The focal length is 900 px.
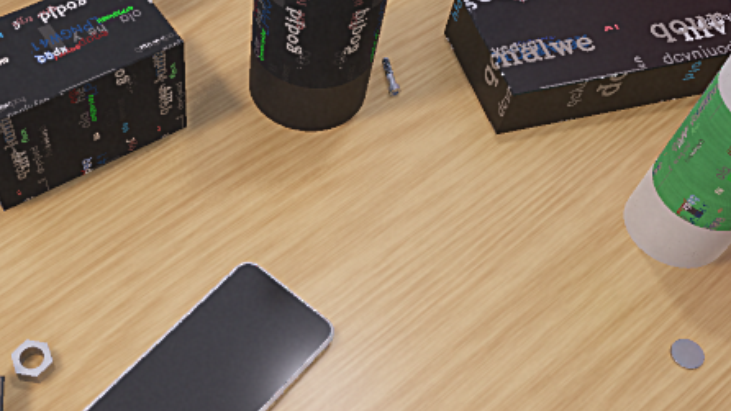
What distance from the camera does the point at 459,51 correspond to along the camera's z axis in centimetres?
61.3

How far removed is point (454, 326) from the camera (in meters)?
0.505

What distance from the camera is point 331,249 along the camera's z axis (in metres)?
0.521

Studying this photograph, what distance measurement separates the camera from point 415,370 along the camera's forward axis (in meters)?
0.486

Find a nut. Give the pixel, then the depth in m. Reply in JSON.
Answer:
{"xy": [28, 351], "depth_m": 0.450}

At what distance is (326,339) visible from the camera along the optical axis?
0.479 meters

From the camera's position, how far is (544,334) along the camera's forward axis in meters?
0.511
